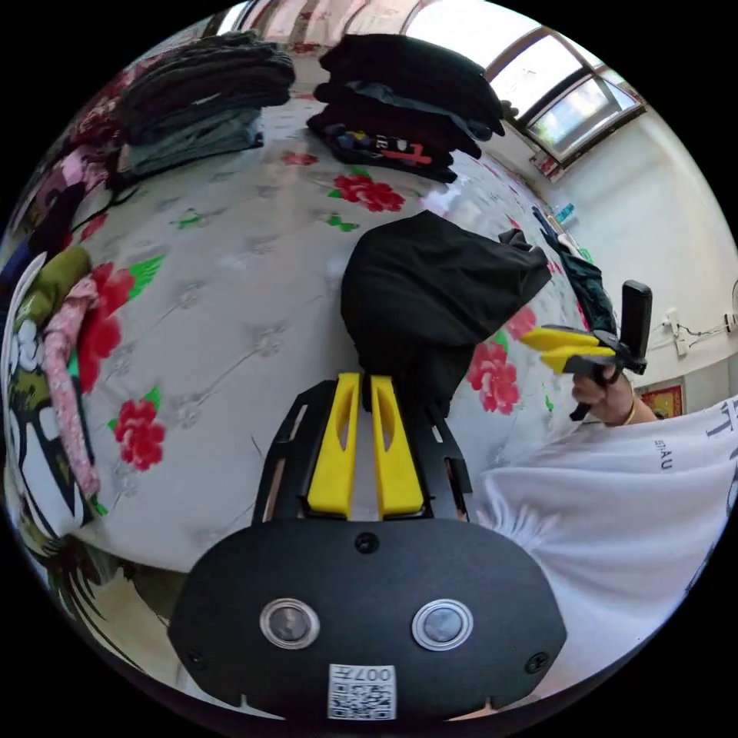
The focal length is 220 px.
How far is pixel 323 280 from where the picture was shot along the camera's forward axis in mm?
280

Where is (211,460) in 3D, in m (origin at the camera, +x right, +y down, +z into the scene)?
(-0.173, 0.092, 0.186)

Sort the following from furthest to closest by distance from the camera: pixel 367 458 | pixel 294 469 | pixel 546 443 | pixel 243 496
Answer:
pixel 546 443
pixel 367 458
pixel 243 496
pixel 294 469

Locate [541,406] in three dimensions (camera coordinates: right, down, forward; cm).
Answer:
(37.5, 6.8, 38.8)

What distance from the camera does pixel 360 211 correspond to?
1.113 feet

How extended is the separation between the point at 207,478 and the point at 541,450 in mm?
568

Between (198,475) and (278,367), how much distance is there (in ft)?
0.512

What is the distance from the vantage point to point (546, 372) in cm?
42.2

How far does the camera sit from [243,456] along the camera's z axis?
20.0 centimetres

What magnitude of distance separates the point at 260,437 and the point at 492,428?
343 millimetres

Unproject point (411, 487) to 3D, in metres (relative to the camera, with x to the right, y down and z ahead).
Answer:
(0.013, 0.038, 0.066)

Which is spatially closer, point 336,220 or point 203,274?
point 203,274

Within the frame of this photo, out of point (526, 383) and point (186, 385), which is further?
point (526, 383)

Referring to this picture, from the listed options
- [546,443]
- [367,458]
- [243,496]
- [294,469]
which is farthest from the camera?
[546,443]

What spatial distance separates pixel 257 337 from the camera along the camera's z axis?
235 millimetres

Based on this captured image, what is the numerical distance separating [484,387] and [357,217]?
375mm

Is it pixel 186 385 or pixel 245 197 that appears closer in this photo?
pixel 186 385

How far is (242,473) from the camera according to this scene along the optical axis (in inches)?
7.65

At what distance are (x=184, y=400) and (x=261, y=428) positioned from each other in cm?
10.0

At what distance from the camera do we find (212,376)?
207mm

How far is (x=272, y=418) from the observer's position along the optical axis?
8.71 inches

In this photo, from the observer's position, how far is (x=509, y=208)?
0.679 m

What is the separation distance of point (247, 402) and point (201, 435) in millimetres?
67
